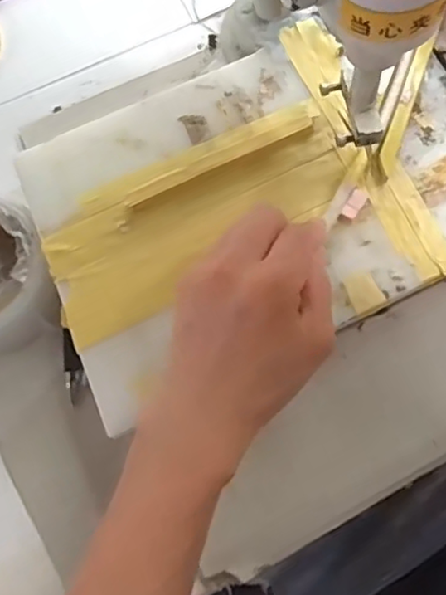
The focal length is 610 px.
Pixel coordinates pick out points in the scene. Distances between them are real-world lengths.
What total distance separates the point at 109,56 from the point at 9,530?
357mm

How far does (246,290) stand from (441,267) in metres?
0.139

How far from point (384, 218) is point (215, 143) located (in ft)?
0.401

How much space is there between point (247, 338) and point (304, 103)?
7.22 inches

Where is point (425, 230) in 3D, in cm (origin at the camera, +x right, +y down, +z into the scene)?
(12.8, -4.3, 37.7)

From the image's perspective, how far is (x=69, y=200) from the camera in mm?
400

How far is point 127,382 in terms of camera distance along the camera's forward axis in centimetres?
38.3

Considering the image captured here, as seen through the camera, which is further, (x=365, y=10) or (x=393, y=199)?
(x=393, y=199)

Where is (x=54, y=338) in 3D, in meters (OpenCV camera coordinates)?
(-0.111, 0.025, 0.427)

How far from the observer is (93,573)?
0.331 m

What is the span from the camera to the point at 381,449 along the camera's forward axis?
41.2cm

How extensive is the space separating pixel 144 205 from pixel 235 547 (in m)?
0.217

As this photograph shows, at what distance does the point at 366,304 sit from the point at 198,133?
0.160 meters

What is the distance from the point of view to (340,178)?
0.389 meters

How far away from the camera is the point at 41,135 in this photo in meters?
0.482

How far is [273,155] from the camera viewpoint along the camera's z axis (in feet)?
1.300

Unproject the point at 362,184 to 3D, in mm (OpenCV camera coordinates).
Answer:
(91, -73, 385)

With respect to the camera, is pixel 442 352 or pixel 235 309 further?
pixel 442 352

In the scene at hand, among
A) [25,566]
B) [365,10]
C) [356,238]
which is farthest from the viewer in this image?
[25,566]

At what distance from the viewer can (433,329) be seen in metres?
0.425

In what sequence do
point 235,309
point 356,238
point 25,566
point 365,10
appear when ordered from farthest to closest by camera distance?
point 25,566, point 356,238, point 235,309, point 365,10

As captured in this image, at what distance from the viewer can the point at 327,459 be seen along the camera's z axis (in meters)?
0.414

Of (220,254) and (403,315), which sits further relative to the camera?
(403,315)
